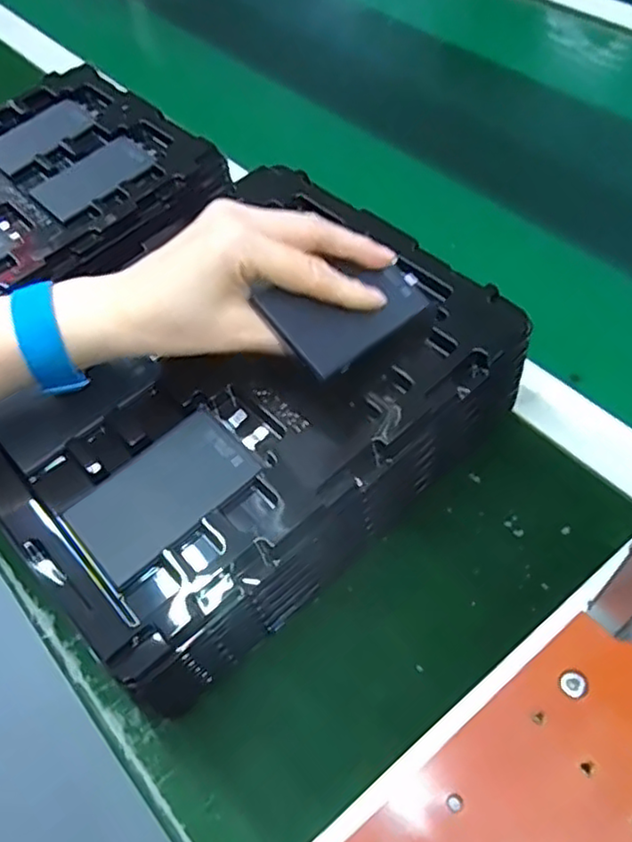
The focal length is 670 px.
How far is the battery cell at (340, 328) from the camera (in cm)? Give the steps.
Edges: (288, 347), (397, 265)
Physical size ≈ 7.1 cm
Size in the image = √((397 - 288)² + (347 - 265)²) = 136 px
Depth = focal length · physical size / size in the image = 670 · 7.1 / 136 = 35.0 cm
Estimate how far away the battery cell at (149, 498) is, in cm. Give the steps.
Edges: (89, 552), (233, 437)
Physical size ≈ 9.2 cm
Size in the image = √((233 - 89)² + (552 - 437)²) = 184 px
Depth = focal length · physical size / size in the image = 670 · 9.2 / 184 = 33.5 cm
